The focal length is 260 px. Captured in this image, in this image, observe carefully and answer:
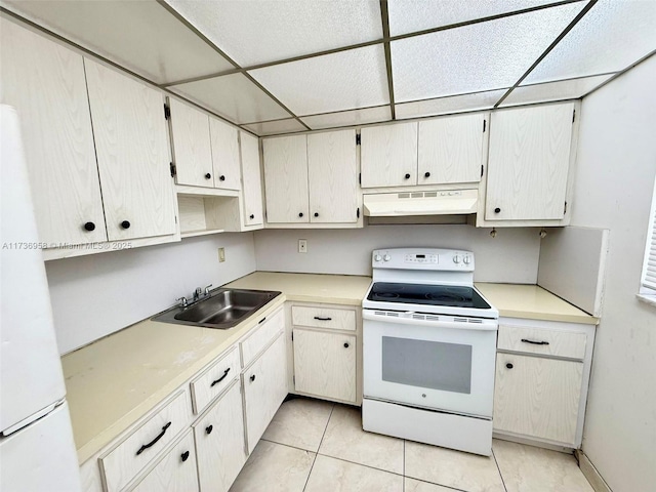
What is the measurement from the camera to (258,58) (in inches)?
42.4

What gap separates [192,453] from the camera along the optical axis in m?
1.07

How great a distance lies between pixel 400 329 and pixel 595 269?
1098mm

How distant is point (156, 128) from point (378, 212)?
133cm

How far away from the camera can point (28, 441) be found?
20.3 inches

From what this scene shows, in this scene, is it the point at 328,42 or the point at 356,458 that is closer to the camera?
the point at 328,42

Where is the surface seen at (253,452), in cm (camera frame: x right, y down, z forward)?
(-48, 134, 168)

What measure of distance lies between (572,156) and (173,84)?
229 centimetres

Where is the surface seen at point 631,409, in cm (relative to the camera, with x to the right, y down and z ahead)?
(140, 75, 119)

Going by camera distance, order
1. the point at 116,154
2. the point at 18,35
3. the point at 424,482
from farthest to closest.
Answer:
the point at 424,482 → the point at 116,154 → the point at 18,35

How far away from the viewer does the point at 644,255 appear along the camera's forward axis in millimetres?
1151

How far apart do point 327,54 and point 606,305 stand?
1.85 meters

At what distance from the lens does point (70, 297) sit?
3.82ft

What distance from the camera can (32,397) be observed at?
1.70 feet

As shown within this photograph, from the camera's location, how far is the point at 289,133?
2.04 metres

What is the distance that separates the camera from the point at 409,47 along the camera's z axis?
40.3 inches

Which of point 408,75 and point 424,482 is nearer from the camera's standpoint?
point 408,75

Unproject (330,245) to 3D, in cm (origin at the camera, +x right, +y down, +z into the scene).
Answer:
(2, 0, 239)

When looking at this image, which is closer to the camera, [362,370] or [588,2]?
[588,2]

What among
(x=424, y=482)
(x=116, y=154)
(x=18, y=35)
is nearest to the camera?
(x=18, y=35)

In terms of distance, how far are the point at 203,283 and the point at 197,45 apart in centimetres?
149

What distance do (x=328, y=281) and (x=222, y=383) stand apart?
1163mm

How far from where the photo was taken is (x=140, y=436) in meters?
0.86
